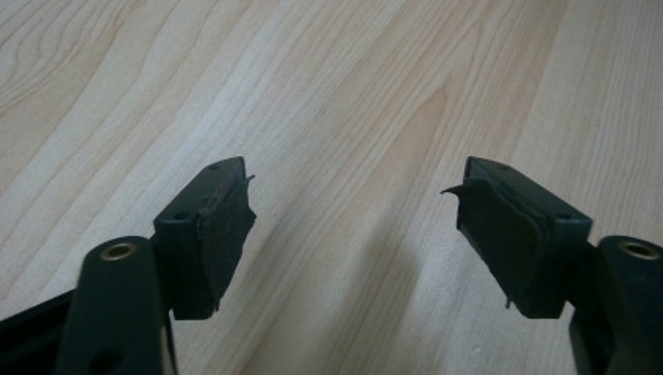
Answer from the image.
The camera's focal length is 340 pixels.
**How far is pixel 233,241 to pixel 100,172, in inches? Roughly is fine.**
3 inches.

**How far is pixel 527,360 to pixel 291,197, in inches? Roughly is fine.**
4 inches.

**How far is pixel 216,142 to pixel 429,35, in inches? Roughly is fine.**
5 inches.

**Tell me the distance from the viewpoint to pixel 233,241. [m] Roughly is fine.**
0.09 meters.

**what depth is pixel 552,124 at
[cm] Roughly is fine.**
15 centimeters.

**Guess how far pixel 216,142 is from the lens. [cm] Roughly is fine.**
13 centimeters.

